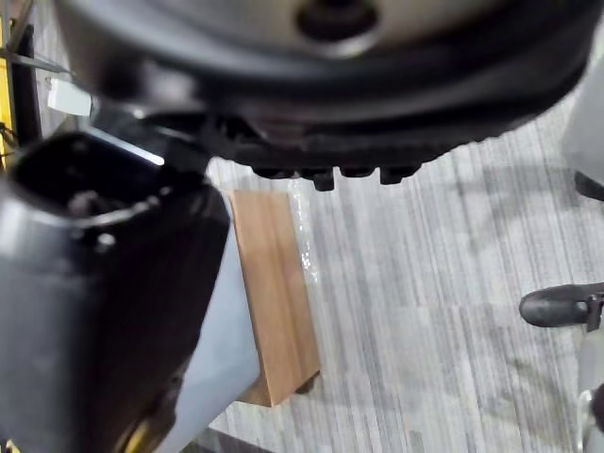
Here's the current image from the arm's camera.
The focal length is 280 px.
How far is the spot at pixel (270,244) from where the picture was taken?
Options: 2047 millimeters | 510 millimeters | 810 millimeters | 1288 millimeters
810 millimeters
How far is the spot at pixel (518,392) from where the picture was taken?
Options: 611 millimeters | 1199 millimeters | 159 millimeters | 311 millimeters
611 millimeters
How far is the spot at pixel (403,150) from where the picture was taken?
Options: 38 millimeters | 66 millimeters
66 millimeters
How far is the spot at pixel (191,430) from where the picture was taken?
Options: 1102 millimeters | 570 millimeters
570 millimeters
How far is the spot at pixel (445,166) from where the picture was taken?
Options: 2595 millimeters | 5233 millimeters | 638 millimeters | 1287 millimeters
638 millimeters
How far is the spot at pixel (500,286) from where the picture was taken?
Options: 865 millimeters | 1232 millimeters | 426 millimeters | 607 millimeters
607 millimeters
